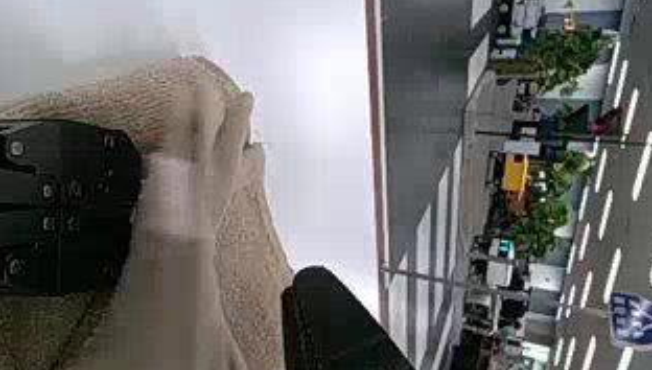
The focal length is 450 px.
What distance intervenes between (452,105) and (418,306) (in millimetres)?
2403

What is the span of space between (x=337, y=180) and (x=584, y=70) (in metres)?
9.278

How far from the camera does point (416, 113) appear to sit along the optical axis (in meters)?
4.151

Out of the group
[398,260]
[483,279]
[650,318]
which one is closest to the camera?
[650,318]

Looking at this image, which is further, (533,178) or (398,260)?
(533,178)

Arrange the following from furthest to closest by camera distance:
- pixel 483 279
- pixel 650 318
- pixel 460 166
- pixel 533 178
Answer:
pixel 533 178
pixel 483 279
pixel 460 166
pixel 650 318

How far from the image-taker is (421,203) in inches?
182.17

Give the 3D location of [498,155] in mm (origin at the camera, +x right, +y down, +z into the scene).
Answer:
(3544, -594, 9530)

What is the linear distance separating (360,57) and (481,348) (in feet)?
29.949

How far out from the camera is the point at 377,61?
120.49 inches

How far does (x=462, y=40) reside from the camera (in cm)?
567.2

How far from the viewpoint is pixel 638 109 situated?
29.145 feet

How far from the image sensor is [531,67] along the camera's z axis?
7.986m

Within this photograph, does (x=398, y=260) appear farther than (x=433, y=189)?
No

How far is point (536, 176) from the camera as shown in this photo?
11.111 meters

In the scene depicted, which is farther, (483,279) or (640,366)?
(483,279)

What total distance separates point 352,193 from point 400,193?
11.526 ft

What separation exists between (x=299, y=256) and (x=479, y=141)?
7.541 m

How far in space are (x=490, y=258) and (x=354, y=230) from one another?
7.417 metres

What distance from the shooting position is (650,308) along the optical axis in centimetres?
290.5

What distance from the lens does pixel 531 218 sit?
997.8cm

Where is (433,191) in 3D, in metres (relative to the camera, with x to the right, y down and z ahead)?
(1.190, 0.075, 5.101)

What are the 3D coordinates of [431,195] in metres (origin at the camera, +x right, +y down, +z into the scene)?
(1.155, 0.120, 5.044)
